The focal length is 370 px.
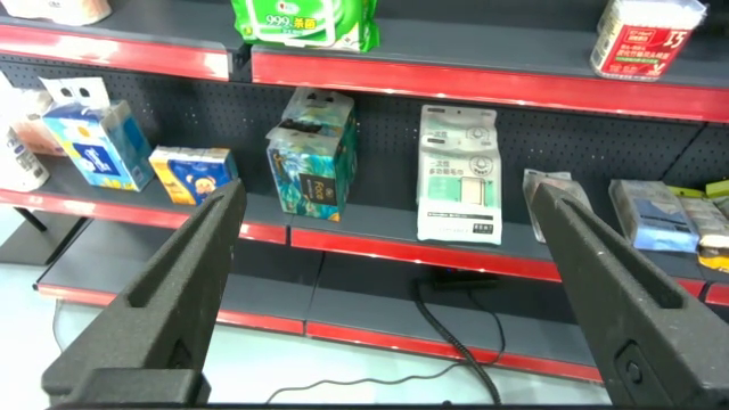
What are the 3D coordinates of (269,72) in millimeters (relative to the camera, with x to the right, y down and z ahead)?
(-134, -199, 519)

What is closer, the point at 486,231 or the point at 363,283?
the point at 486,231

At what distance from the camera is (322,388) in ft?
3.501

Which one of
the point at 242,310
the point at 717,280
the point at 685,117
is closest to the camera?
the point at 685,117

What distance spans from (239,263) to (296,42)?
32.33 inches

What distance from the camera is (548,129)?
86.1cm

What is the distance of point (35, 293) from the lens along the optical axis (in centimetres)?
124.2

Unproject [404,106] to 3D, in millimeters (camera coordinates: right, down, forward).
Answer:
(97, -255, 884)

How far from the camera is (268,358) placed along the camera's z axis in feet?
3.633

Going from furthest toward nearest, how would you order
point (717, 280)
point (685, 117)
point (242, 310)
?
point (242, 310) → point (717, 280) → point (685, 117)

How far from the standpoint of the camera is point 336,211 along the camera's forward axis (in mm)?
787

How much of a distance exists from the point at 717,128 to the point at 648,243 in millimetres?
304

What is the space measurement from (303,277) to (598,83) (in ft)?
2.948

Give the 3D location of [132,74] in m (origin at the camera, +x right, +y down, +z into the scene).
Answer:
(-0.569, -0.341, 0.897)

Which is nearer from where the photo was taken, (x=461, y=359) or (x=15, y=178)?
(x=15, y=178)

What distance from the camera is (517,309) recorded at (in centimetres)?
109.5

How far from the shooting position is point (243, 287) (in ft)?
3.622

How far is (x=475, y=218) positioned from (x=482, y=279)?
441mm

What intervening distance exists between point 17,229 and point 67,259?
1.445 ft

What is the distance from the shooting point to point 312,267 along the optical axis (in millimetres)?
1156

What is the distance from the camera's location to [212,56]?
51.1 centimetres

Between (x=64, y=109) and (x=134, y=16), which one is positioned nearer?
(x=134, y=16)

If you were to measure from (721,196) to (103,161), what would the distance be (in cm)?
139.8
